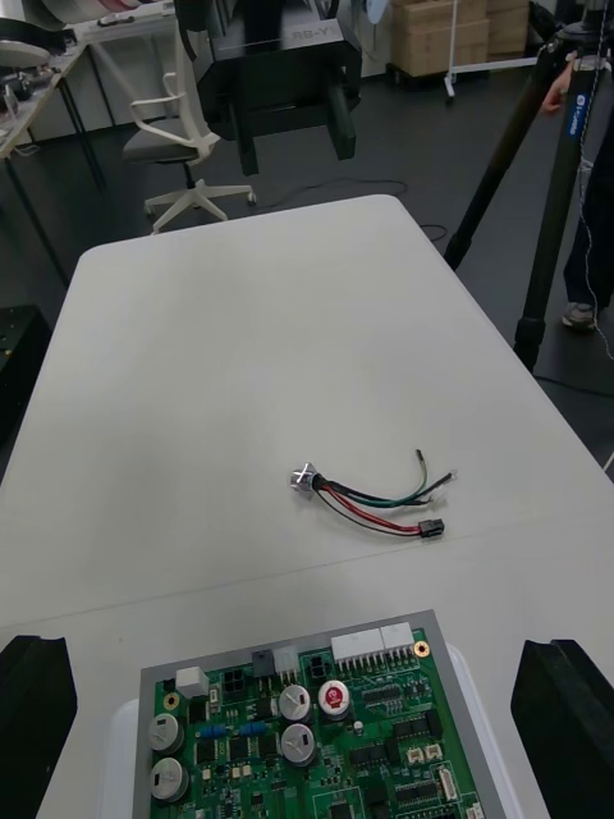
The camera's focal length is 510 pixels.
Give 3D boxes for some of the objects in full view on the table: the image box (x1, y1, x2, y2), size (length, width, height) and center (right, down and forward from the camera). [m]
- wire harness connector: [290, 449, 457, 539], [0.177, 0.079, 0.023], [0.066, 0.093, 0.556] m

